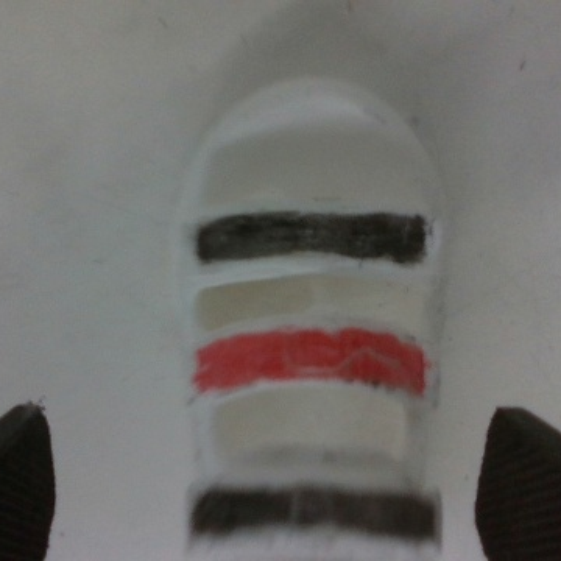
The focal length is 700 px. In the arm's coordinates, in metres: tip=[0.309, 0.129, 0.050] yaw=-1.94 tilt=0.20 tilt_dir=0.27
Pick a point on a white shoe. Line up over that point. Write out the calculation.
White shoe: at (310, 298)
Going straight down, the gripper lands at: (269, 430)
Offset right in the picture ≈ 0.007 m
Offset up in the picture ≈ 0.024 m
Picture right, in the arm's axes = (cos(yaw), sin(yaw)) = (cos(-1.94), sin(-1.94)) = (-0.361, -0.933)
Picture up, in the arm's axes = (-sin(yaw), cos(yaw)) = (0.933, -0.361)
Move = offset right × picture right + offset up × picture up = 0.007 × (-0.361, -0.933) + 0.024 × (0.933, -0.361) = (0.020, -0.015) m
New position = tip + move = (0.309, 0.129) + (0.020, -0.015) = (0.329, 0.114) m
Length of the move = √(0.020² + (-0.015)²) = 0.025 m
Lined up to begin with (within 0.02 m)? 0.025 ≥ 0.02, so no
